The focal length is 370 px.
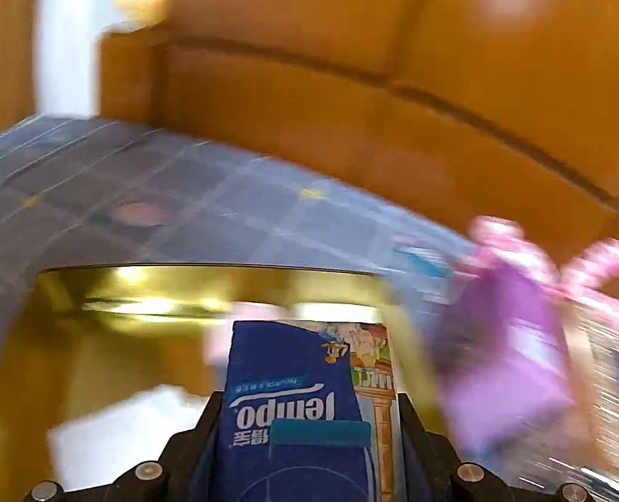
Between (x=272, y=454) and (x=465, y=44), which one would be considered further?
(x=465, y=44)

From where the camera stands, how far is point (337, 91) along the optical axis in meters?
0.48

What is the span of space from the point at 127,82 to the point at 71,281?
1.718 ft

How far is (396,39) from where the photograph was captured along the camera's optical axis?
41.4 centimetres

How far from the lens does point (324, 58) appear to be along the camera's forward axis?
1.515ft

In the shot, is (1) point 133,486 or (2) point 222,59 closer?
(1) point 133,486

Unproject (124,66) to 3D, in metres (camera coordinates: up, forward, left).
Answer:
(0.364, 0.571, 0.345)

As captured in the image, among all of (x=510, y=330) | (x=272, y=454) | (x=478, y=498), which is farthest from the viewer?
(x=510, y=330)

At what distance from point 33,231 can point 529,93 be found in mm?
612

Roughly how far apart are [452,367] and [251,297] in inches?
6.23

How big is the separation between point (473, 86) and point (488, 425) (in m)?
0.40

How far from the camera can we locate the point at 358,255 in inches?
15.27

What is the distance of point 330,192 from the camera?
0.49 meters

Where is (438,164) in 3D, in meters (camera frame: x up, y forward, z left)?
(0.125, 0.483, -0.178)

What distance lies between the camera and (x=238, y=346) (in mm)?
110

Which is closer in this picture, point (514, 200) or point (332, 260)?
point (332, 260)

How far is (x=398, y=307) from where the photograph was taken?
26.9 cm

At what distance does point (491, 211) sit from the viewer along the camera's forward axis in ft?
1.59

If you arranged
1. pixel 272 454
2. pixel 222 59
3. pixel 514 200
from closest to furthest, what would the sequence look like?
pixel 272 454 → pixel 514 200 → pixel 222 59

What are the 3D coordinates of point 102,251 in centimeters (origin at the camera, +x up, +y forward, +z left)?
(0.6, 31.9, 20.2)

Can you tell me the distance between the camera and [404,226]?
0.46 metres

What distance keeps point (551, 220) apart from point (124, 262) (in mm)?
543

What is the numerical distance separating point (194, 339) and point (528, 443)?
0.25m
